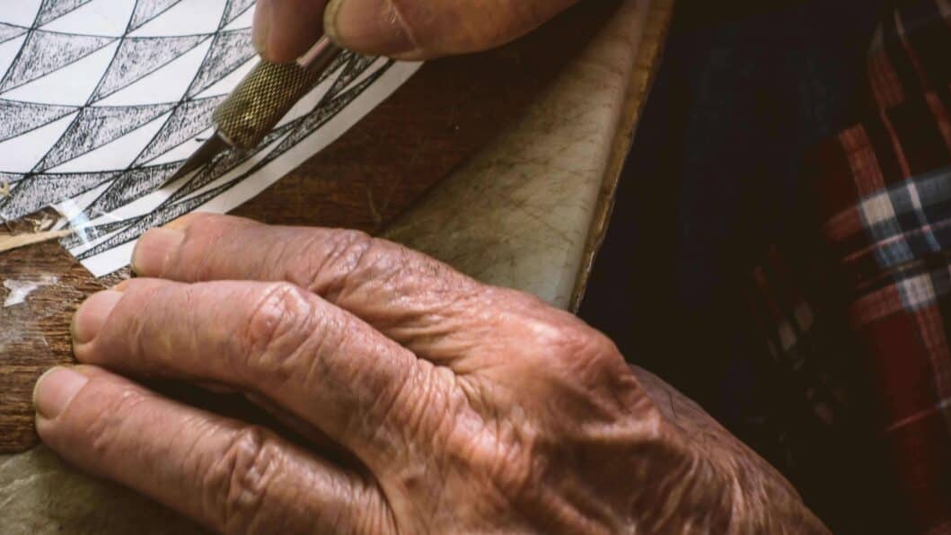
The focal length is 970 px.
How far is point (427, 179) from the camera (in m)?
0.213
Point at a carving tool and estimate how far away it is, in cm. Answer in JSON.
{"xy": [261, 103], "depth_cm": 20.5}
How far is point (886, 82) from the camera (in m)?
0.233
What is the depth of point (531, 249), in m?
0.205
